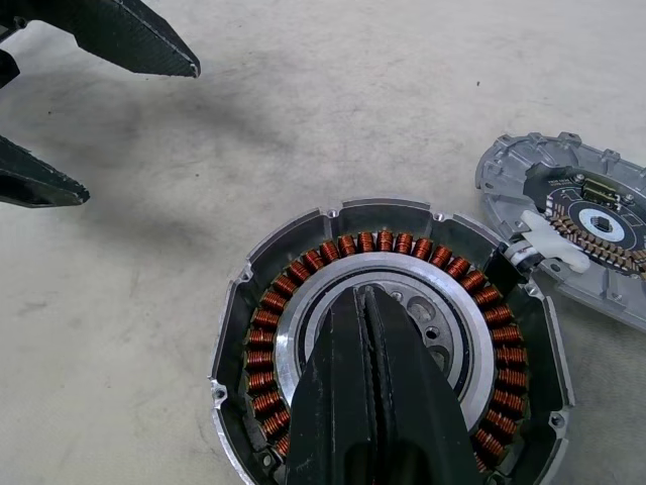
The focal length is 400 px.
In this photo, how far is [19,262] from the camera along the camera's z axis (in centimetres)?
15.5

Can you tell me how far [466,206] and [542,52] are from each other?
122mm

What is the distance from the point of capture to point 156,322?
0.136 metres

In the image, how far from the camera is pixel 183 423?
0.386 feet

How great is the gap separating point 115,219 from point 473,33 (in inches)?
8.43

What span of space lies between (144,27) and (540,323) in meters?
0.153

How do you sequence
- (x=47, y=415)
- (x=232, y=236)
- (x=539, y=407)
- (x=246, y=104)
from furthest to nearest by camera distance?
(x=246, y=104), (x=232, y=236), (x=47, y=415), (x=539, y=407)

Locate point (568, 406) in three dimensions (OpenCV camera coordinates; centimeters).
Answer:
(6.1, 4.0, 9.4)

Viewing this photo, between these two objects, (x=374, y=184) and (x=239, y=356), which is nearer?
(x=239, y=356)

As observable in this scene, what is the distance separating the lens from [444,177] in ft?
0.539

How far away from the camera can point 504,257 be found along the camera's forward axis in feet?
0.379

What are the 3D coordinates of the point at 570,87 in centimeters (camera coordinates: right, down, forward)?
(12.5, -7.6, 19.4)

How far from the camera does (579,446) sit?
0.356 feet

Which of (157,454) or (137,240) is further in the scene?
(137,240)

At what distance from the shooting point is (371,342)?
0.077m

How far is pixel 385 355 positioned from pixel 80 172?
0.560 ft

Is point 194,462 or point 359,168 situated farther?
point 359,168

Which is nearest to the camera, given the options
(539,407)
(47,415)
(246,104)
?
(539,407)

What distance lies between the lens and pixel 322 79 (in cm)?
20.8

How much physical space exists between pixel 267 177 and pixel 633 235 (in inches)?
5.37

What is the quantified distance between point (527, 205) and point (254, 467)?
11.2 centimetres

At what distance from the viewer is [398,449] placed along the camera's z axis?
2.26 inches

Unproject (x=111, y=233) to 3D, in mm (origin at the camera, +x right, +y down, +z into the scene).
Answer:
(-83, -3, 159)
